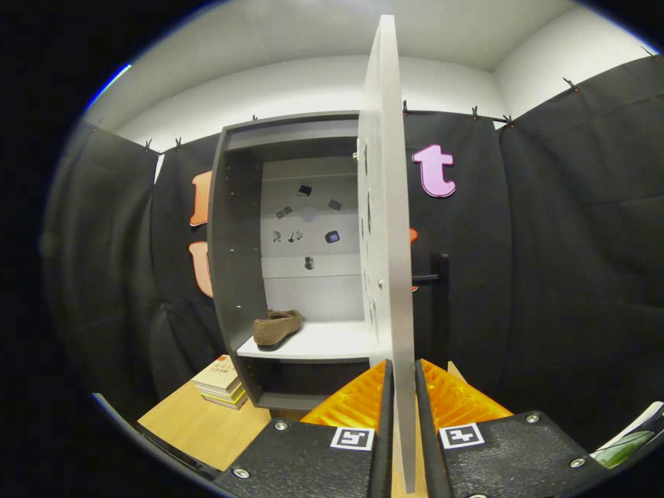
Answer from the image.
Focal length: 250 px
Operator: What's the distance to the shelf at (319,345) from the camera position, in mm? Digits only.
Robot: 540
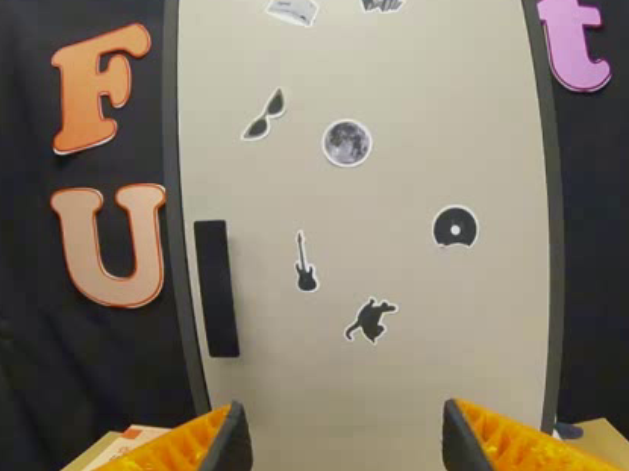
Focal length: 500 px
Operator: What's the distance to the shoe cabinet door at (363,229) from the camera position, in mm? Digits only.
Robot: 370
